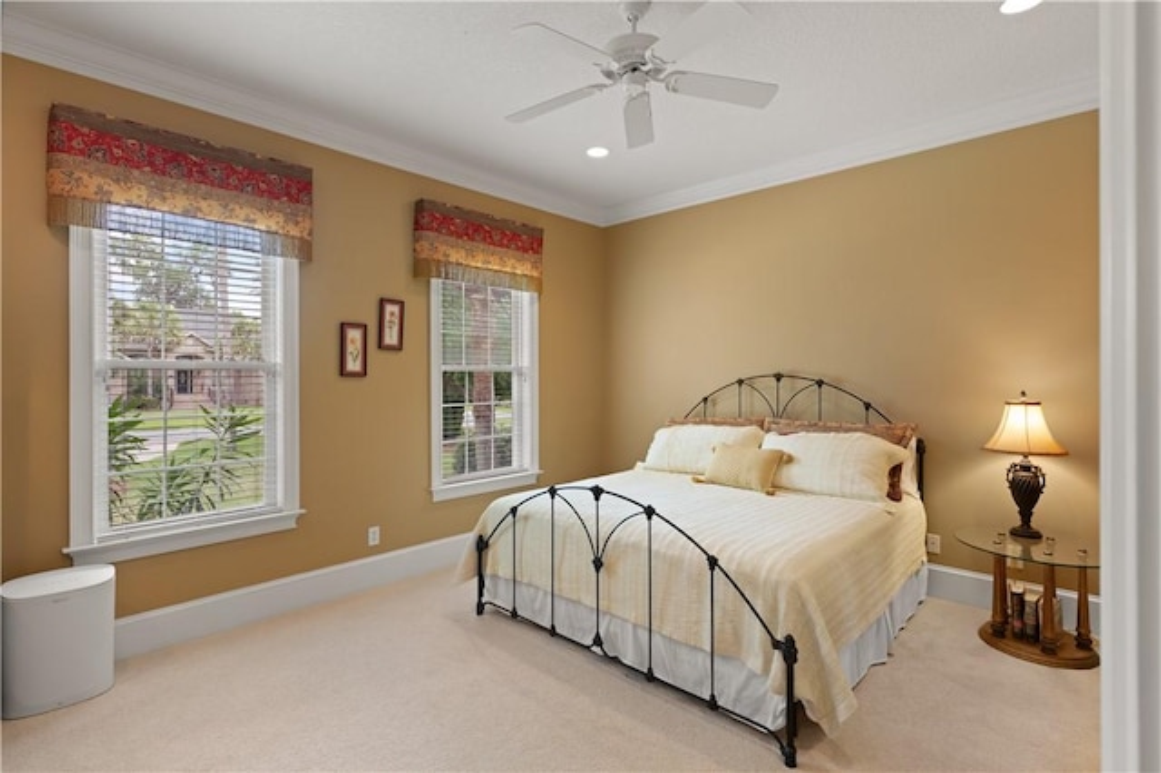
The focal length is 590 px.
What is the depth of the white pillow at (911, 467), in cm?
360.4
